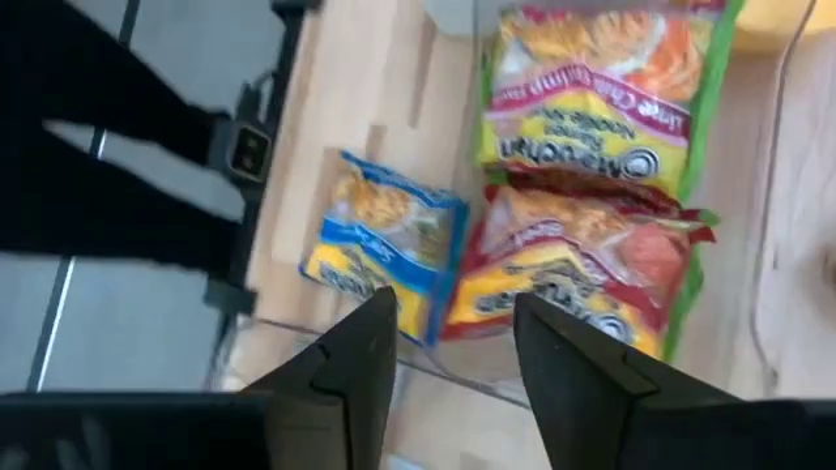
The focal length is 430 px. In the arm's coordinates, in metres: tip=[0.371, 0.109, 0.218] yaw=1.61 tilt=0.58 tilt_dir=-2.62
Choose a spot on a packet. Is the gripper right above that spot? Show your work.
Packet: at (593, 252)
Spot straight below the gripper: (521, 303)
Gap right in the image ≈ 0.045 m
Gap up in the image ≈ 0.027 m
Image right, in the arm's axes = (cos(yaw), sin(yaw)) = (cos(1.61), sin(1.61)) = (-0.039, 0.999)
Image up, in the arm's axes = (-sin(yaw), cos(yaw)) = (-0.999, -0.039)
Move = gap right · image right + gap up · image up = 0.045 · (-0.039, 0.999) + 0.027 · (-0.999, -0.039) = (-0.029, 0.044) m
Goal = tip + move = (0.371, 0.109) + (-0.029, 0.044) = (0.342, 0.153) m
Distance to move = √((-0.029)² + 0.044²) = 0.053 m
Lined up (within 0.02 m)? 0.053 ≥ 0.02, so no
